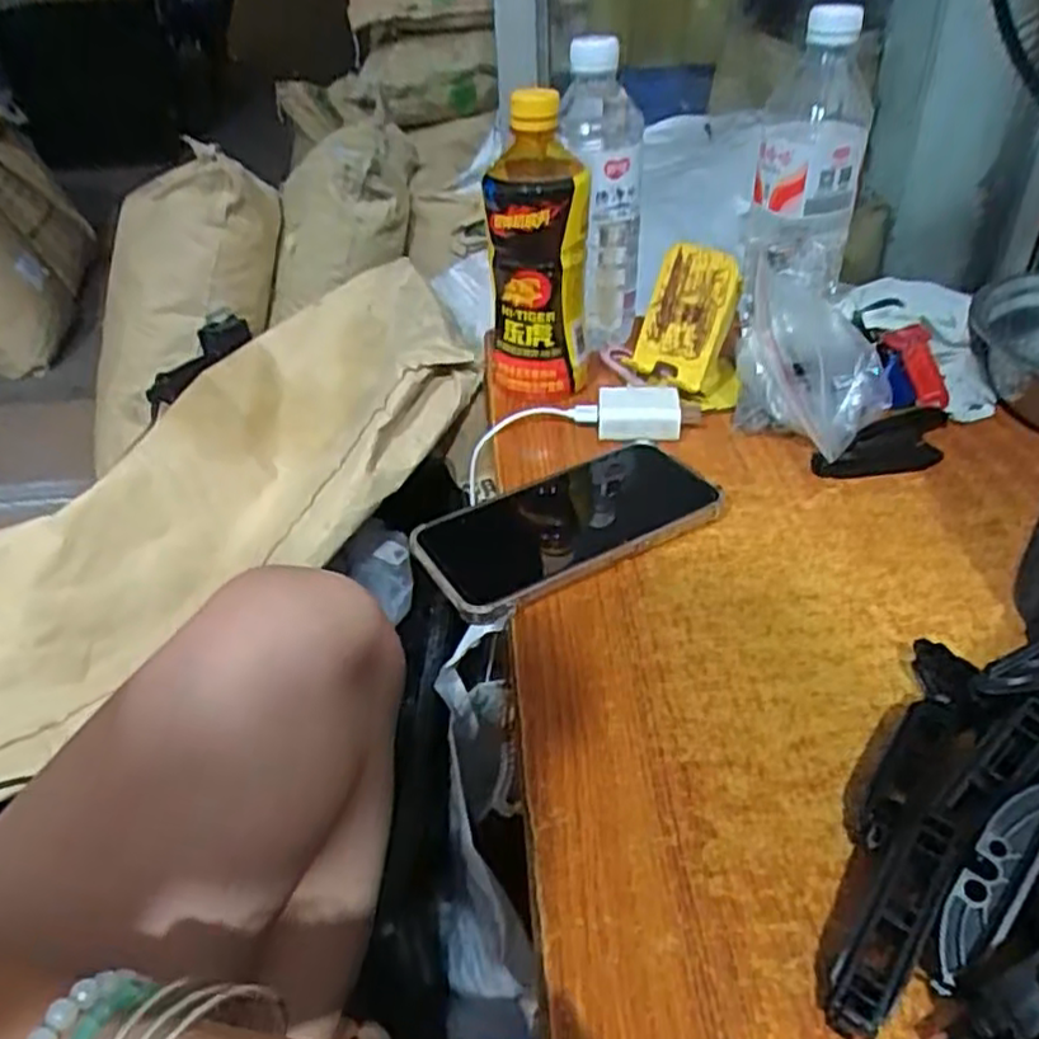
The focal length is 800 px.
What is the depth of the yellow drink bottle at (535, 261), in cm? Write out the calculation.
Edges: (535, 86), (535, 398)
Actual size ≈ 20.9 cm
Size in the image = 398 − 86 = 312 px
Distance from the camera = focal length × actual size / size in the image = 800 × 20.9 / 312 = 53.6 cm
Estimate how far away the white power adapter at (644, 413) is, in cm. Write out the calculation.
Edges: (597, 413), (682, 413)
Actual size ≈ 5.6 cm
Size in the image = 682 − 597 = 85 px
Distance from the camera = focal length × actual size / size in the image = 800 × 5.6 / 85 = 52.7 cm
